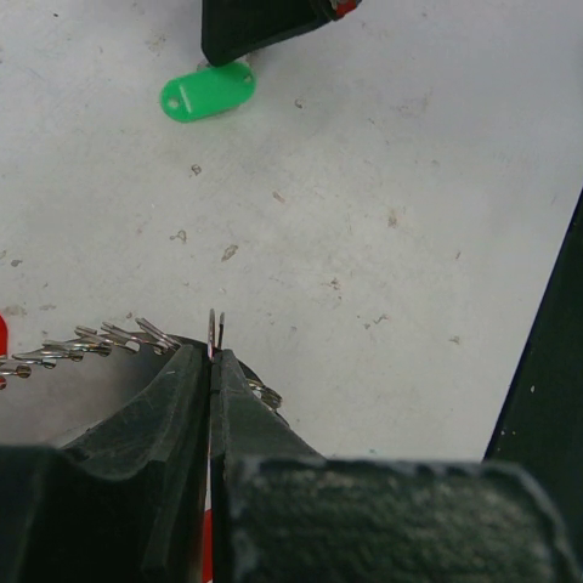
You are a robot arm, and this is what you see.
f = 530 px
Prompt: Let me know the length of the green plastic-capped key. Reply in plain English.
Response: Looks like 4.9 centimetres.

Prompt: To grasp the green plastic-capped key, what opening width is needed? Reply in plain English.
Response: Approximately 2.1 centimetres.

